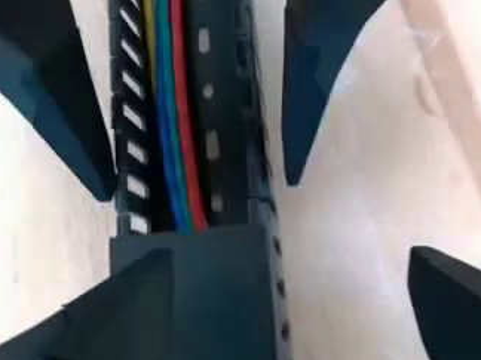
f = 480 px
Along where the gripper points, the separation between its tips and the bar at pixel [227, 357] is 1.6 cm.
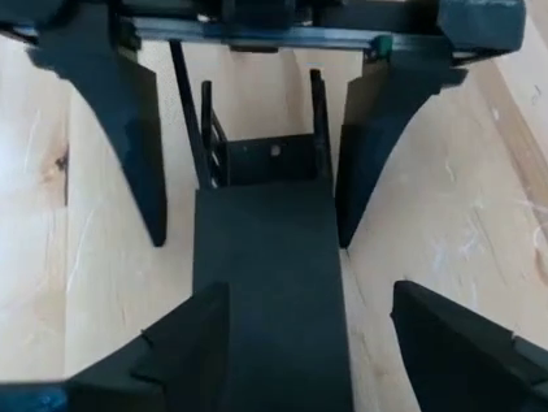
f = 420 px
Along where the gripper points, the separation between its tips and the bar at pixel [272, 324] is 1.9 cm.
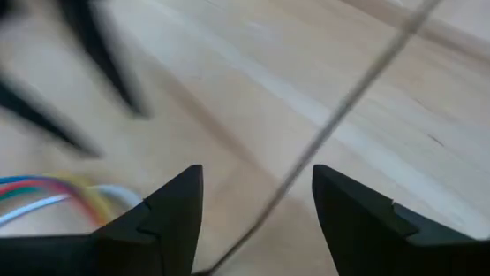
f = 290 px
Along where the gripper points, the separation between its tips and the thin strip at pixel [345, 111] is 5.5 cm.
